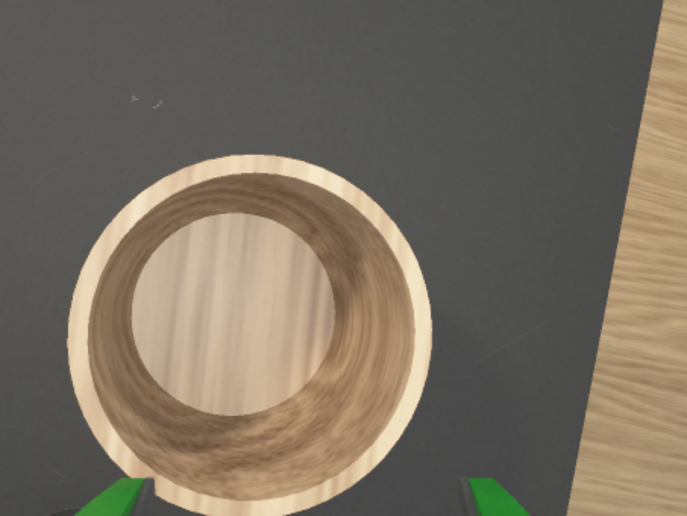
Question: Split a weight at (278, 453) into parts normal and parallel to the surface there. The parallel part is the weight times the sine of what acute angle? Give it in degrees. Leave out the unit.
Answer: 87

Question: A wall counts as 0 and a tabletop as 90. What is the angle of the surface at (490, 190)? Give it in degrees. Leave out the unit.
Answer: 90

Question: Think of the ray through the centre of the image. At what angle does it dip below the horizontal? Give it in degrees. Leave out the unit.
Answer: 78

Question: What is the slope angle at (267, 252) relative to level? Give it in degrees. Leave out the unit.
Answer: 0

